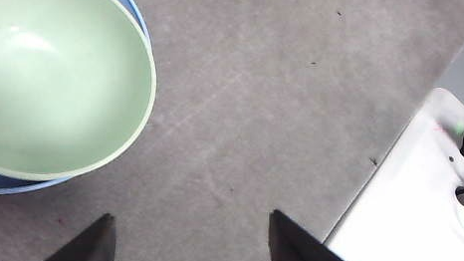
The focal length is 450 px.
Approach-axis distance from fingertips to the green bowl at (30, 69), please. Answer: 17.3 cm
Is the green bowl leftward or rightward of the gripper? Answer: left
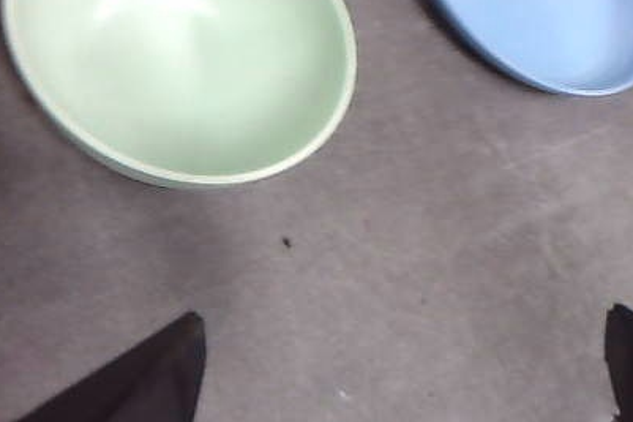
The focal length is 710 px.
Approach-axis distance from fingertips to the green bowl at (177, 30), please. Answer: 22.9 cm
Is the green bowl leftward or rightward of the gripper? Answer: left
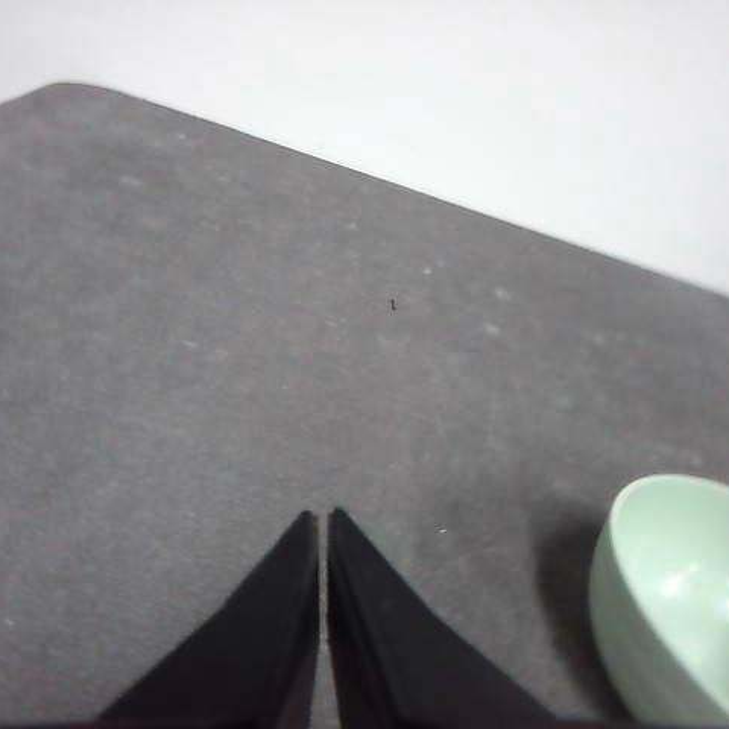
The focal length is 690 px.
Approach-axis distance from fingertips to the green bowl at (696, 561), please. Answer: 14.8 cm
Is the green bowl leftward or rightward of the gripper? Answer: right
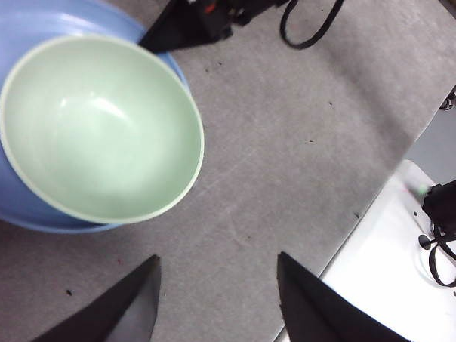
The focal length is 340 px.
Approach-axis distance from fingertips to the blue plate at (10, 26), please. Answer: 18.9 cm
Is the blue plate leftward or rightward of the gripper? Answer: left
